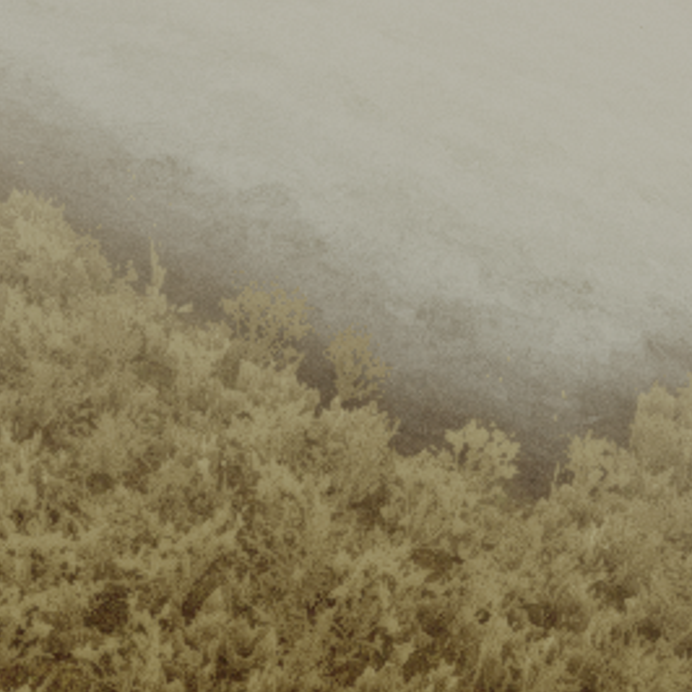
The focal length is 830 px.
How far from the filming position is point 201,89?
41.8 ft

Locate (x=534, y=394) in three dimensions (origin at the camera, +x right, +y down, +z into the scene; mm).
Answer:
(1876, 472, 7921)

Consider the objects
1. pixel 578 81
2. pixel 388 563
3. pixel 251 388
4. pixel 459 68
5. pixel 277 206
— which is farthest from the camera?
pixel 578 81

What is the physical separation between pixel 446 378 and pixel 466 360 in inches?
18.7

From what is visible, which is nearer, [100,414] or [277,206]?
[100,414]

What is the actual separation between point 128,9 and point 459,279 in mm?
8860

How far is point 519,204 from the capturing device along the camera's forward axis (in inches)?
482

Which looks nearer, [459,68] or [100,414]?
[100,414]

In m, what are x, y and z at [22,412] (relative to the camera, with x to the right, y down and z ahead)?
(-2.08, 0.45, 5.99)

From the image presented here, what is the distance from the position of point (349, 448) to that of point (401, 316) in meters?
2.93

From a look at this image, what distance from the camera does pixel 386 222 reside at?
10.5 m

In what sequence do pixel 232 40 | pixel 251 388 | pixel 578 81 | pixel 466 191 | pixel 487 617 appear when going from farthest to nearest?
1. pixel 578 81
2. pixel 232 40
3. pixel 466 191
4. pixel 251 388
5. pixel 487 617

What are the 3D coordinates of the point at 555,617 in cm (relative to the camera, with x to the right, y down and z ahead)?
(149, 191, 564)

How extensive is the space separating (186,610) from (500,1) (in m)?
25.7

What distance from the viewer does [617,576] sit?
5.80 m

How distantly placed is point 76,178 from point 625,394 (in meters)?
6.20

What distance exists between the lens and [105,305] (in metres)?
6.71

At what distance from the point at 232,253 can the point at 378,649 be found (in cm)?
498

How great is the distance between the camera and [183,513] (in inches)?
217

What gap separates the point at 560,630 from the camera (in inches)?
211

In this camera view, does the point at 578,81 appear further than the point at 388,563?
Yes

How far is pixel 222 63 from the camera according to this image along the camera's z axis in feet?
46.1

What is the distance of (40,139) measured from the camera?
32.8 feet
